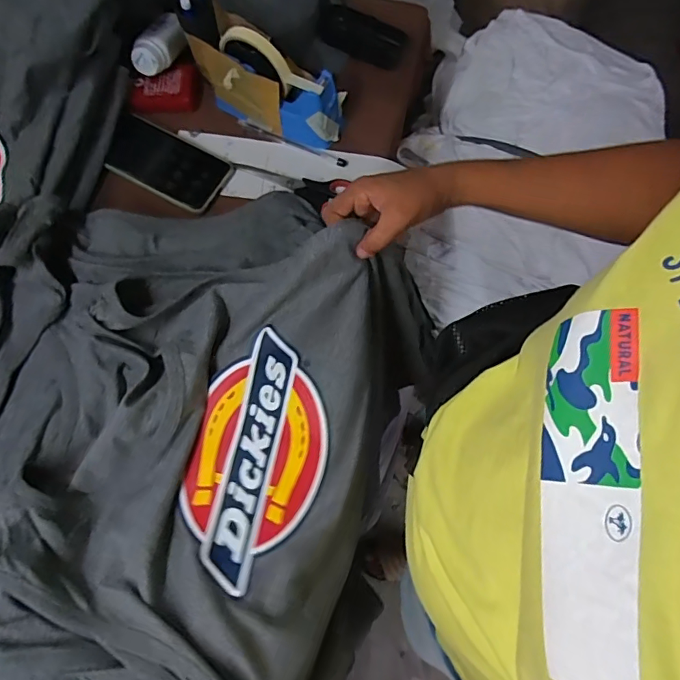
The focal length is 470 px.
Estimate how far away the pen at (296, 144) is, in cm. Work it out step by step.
Edges: (238, 122), (348, 163)
Real span across the line of sight ≈ 14.1 cm
Span in the image = sqrt((348 - 238)^2 + (163 - 122)^2) = 117 px
Depth = focal length * real span / span in the image = 470 * 14.1 / 117 = 56.6 cm
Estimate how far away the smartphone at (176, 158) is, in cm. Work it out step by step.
Edges: (113, 137), (220, 193)
Real span across the line of sight ≈ 14.4 cm
Span in the image = sqrt((220 - 113)^2 + (193 - 137)^2) = 121 px
Depth = focal length * real span / span in the image = 470 * 14.4 / 121 = 55.9 cm
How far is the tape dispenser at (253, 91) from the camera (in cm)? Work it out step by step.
Edges: (185, 36), (341, 124)
Real span across the line of sight ≈ 20.3 cm
Span in the image = sqrt((341 - 185)^2 + (124 - 36)^2) = 179 px
Depth = focal length * real span / span in the image = 470 * 20.3 / 179 = 53.3 cm
